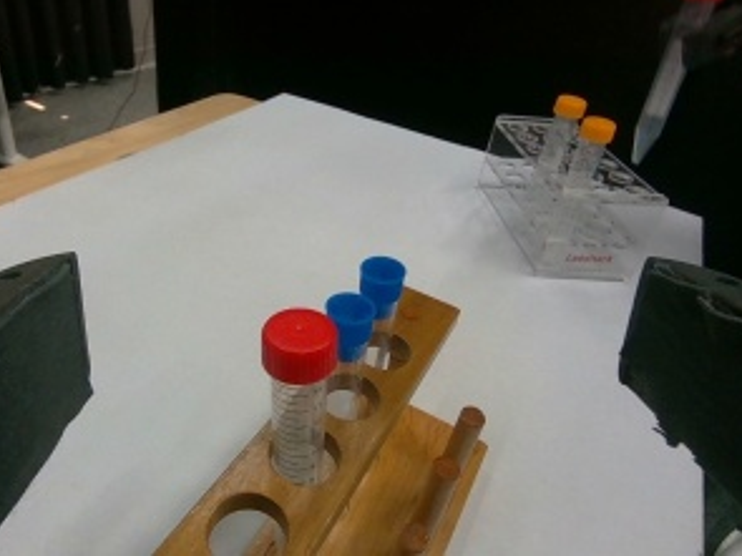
Q: What's the grasp width for the red cap at (300, 338) in cm?
A: 2.0 centimeters
